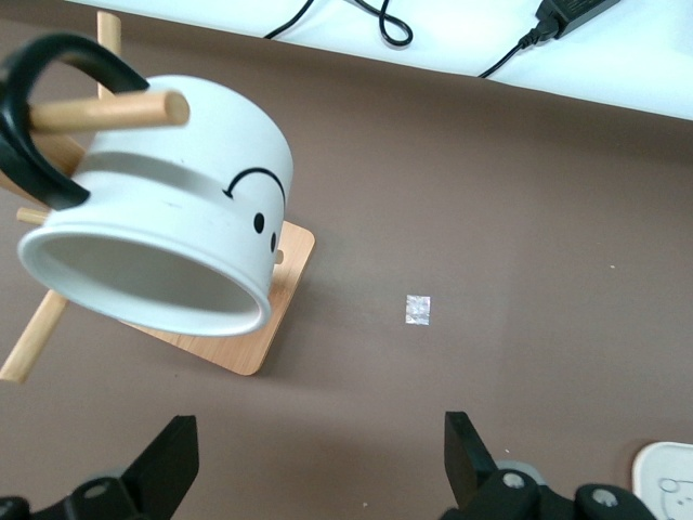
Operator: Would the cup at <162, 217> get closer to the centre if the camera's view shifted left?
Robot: yes
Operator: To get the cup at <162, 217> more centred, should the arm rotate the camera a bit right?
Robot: no
